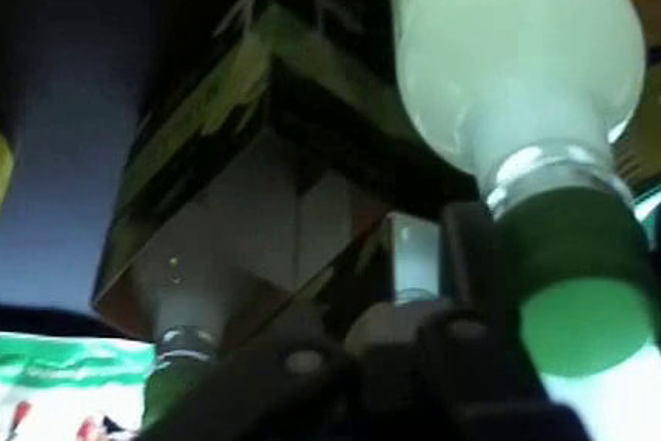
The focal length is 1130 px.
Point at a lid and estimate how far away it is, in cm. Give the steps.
Position in the image: (572, 235)
Endpoints: (561, 189), (603, 370)
Span in the image = sqrt((603 - 561)^2 + (370 - 189)^2) = 186 px
Real span ≈ 2.7 cm
Distance from the camera = focal length * real span / span in the image = 1130 * 2.7 / 186 = 16.4 cm
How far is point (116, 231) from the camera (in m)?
0.426
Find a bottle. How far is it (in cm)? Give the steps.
Position in the image: (517, 28)
Endpoints: (402, 94), (641, 77)
Span in the image = sqrt((641 - 402)^2 + (94 - 77)^2) = 240 px
Real span ≈ 4.4 cm
Distance from the camera = focal length * real span / span in the image = 1130 * 4.4 / 240 = 20.7 cm
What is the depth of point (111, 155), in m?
0.505
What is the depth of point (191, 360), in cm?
37.5
